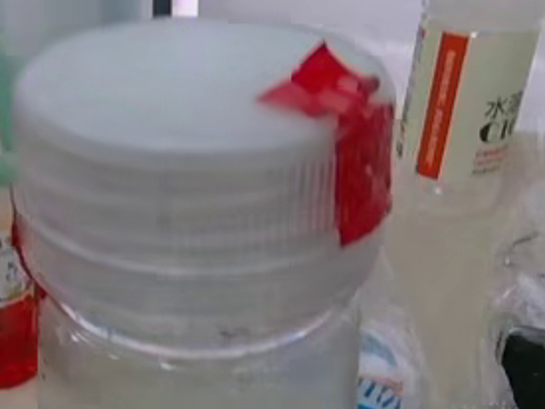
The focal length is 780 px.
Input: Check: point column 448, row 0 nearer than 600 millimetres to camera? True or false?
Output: true
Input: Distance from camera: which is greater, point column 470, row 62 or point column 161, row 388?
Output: point column 470, row 62
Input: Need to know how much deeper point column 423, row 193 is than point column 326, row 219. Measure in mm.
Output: 379
